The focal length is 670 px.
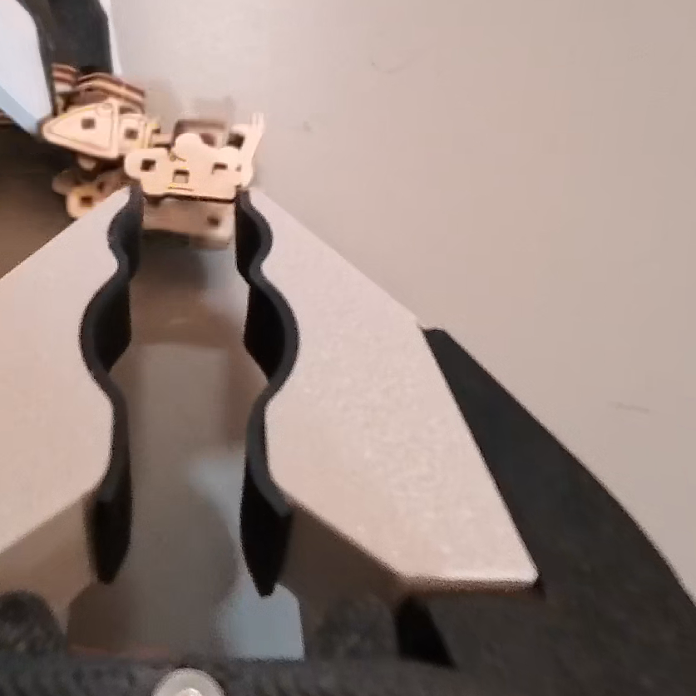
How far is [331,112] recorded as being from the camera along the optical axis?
19.0 cm

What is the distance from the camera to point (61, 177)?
0.161 metres

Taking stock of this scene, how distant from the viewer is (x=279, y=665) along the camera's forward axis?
57 millimetres

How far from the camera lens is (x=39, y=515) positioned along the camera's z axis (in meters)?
0.066

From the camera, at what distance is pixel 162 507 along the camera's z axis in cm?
15.8

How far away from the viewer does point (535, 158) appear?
200mm

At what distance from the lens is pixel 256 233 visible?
0.118 meters
